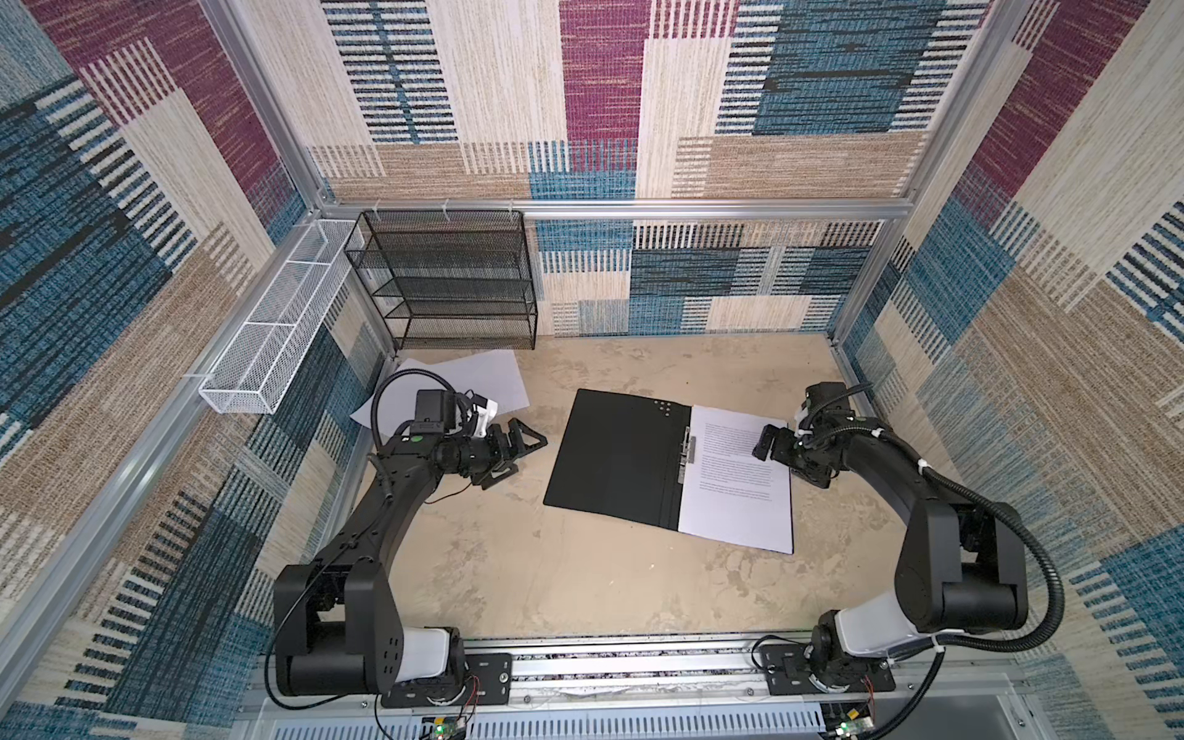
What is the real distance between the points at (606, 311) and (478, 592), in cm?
71.6
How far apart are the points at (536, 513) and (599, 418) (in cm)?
26.5
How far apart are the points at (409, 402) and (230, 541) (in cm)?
34.0
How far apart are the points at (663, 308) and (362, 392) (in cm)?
77.6
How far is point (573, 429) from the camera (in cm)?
105.6
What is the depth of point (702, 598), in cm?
83.1
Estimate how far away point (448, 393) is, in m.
0.714
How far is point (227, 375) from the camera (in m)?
0.681
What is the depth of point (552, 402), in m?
1.110
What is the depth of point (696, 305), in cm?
121.0
